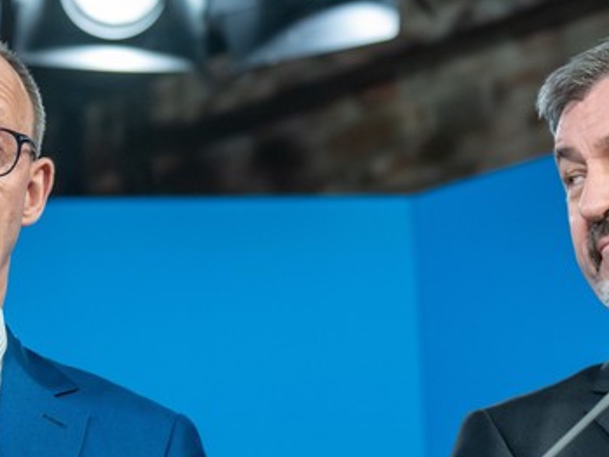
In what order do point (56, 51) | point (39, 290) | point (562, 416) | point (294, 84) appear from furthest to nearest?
point (294, 84) > point (56, 51) > point (39, 290) > point (562, 416)

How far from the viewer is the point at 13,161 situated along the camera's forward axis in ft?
7.59

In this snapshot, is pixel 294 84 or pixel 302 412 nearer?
pixel 302 412

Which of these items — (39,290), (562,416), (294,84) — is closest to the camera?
(562,416)

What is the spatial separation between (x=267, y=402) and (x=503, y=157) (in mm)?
2114

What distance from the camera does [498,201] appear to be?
4628 millimetres

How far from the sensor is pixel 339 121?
6.80m

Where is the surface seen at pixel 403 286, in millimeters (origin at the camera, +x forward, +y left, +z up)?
(4677, -222, -131)

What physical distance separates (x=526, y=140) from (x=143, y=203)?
2.09 metres

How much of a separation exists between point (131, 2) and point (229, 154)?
1498 mm

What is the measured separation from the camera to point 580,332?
14.4 feet

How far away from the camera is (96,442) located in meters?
2.24

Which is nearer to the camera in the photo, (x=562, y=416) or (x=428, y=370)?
(x=562, y=416)

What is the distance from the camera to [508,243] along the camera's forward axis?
4.59 metres

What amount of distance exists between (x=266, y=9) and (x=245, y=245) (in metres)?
1.14

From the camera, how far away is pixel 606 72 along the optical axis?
7.98 ft

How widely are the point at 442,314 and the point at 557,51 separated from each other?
6.12 ft

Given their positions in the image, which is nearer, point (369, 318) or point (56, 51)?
point (369, 318)

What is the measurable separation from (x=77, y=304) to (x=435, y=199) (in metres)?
0.88

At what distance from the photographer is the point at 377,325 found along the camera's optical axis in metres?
4.61

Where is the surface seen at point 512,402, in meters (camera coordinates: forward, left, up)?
(2.39, -0.24, -0.20)

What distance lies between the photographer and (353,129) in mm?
6755

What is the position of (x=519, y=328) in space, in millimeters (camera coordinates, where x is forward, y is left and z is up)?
(4533, -465, -217)
